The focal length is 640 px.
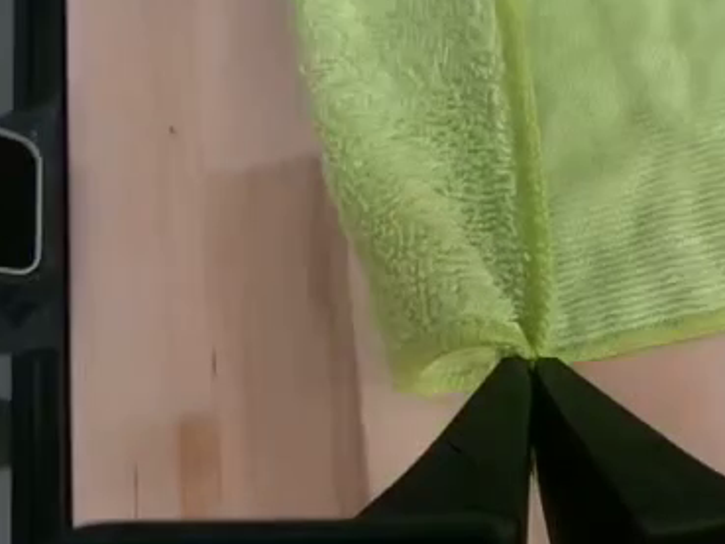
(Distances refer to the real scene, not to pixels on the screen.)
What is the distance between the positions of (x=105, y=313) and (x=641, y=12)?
0.176 metres

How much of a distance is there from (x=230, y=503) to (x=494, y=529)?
0.523 ft

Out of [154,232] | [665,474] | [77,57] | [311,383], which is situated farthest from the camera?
[77,57]

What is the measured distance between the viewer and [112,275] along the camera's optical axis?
0.686ft

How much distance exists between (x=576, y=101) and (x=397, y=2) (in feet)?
0.172

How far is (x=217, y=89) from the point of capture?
0.205 meters

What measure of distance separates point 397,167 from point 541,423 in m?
0.082

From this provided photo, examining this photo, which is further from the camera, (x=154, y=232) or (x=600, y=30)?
(x=154, y=232)

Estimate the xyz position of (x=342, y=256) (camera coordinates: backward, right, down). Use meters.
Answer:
(-0.178, -0.005, -0.004)

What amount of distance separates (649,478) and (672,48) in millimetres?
127

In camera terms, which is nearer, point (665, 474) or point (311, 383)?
point (665, 474)

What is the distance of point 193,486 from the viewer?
7.33 inches

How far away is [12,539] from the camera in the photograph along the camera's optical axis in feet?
0.685

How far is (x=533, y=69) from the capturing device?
0.524 feet

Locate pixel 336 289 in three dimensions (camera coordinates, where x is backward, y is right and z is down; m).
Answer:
(-0.177, -0.006, 0.005)

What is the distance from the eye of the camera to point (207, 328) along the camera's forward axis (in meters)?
0.192

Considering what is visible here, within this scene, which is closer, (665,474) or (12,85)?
(665,474)

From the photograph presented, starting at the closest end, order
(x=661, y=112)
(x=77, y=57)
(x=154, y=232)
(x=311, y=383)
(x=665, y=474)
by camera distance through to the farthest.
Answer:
(x=665, y=474)
(x=661, y=112)
(x=311, y=383)
(x=154, y=232)
(x=77, y=57)

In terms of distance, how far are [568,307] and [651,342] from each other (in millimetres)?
21

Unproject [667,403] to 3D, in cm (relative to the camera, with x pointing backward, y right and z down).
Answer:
(-13.8, 7.1, 3.1)

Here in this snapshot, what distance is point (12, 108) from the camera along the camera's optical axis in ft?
0.759

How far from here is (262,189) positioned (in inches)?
7.57

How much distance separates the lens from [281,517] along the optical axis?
0.588 feet
